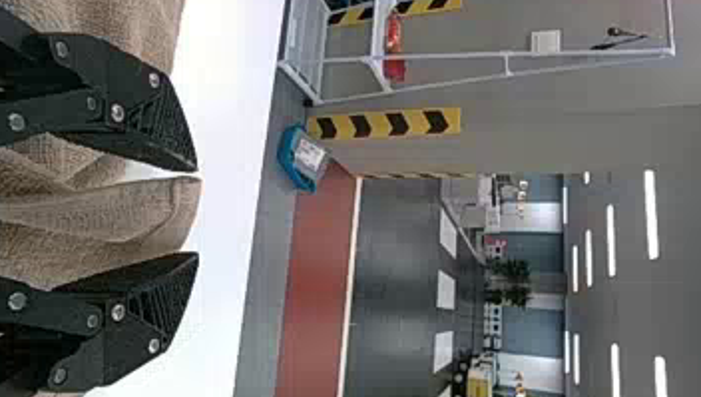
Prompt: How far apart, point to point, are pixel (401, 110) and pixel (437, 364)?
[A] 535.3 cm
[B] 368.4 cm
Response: A

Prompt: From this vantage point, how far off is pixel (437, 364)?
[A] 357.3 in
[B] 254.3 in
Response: B

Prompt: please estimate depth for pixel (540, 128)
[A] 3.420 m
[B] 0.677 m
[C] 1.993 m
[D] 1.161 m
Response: C

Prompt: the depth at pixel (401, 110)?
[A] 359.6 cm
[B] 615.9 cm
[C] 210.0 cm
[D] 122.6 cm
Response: C

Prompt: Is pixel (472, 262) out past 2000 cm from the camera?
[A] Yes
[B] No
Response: B

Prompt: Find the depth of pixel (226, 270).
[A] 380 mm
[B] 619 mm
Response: A

